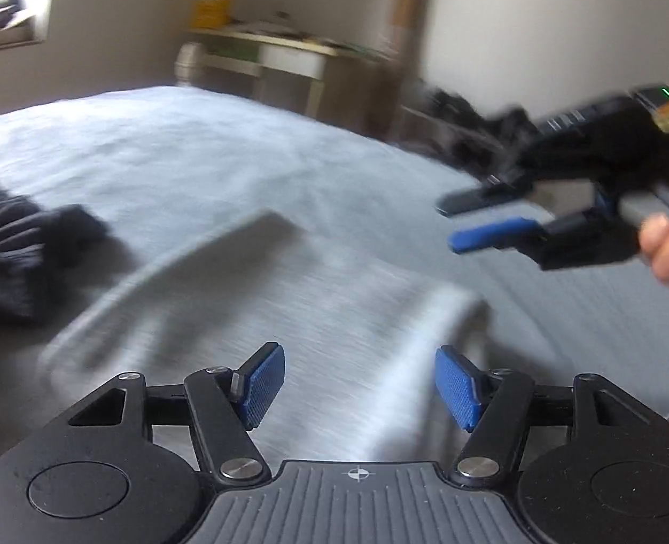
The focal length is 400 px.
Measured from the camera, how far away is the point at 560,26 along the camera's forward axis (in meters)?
1.207

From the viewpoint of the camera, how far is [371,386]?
22.5 cm

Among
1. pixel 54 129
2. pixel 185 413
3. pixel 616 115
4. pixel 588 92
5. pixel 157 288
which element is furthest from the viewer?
pixel 588 92

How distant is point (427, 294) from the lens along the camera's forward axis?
291mm

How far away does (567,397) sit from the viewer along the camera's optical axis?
7.9 cm

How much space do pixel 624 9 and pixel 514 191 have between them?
1.664 metres

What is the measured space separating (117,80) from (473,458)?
183.4cm

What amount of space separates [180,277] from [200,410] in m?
0.177

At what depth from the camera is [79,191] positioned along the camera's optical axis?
16.36 inches

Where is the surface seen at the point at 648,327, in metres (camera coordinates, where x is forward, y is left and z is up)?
(0.421, -0.427, -0.081)

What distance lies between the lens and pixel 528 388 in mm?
85

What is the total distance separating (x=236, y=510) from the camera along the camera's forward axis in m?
0.055

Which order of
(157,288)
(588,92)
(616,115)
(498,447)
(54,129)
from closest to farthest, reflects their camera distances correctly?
(498,447) < (616,115) < (157,288) < (54,129) < (588,92)

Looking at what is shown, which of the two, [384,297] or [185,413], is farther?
[384,297]

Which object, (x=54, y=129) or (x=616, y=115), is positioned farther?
(x=54, y=129)

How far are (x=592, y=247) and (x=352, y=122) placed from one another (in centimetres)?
159.5

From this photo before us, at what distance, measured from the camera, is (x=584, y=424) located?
67 millimetres

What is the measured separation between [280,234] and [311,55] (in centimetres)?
127.2

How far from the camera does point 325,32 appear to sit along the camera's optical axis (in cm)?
167.7

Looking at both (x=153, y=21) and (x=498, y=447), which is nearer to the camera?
(x=498, y=447)

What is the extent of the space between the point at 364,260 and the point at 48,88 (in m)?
1.570

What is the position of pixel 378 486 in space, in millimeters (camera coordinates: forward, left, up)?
(60, -7, -36)

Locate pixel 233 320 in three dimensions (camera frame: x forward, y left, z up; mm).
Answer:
(244, 63, -30)
